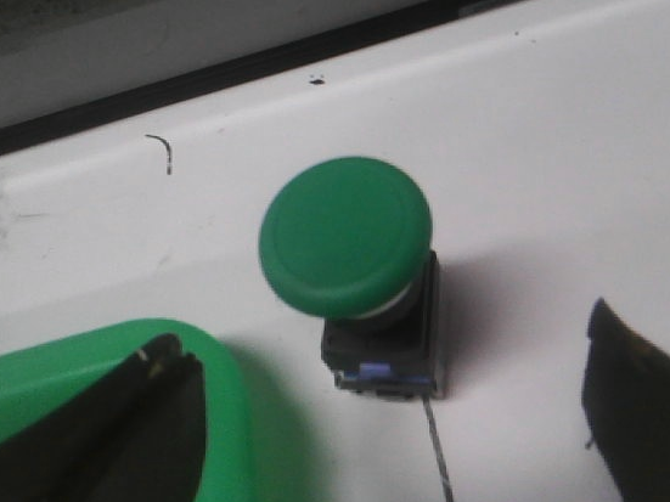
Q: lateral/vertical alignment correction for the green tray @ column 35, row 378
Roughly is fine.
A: For a straight-on approach to the green tray, shift the end effector 4 inches to the left and 1 inch down.
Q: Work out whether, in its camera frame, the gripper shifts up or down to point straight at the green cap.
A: In the wrist camera image, pointing straight at the green cap requires the gripper to move up.
